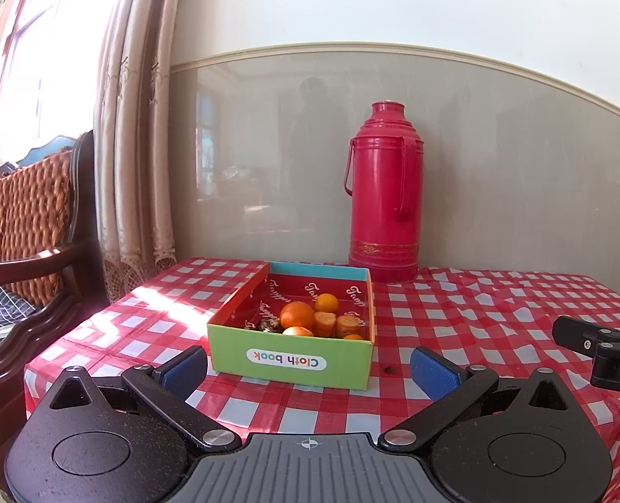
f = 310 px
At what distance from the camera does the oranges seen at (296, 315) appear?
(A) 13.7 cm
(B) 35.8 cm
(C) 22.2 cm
(B) 35.8 cm
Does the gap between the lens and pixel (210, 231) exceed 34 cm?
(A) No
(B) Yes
(B) Yes
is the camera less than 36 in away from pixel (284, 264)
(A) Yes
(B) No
(A) Yes
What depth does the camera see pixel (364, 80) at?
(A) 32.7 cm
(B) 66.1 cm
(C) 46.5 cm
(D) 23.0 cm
(B) 66.1 cm
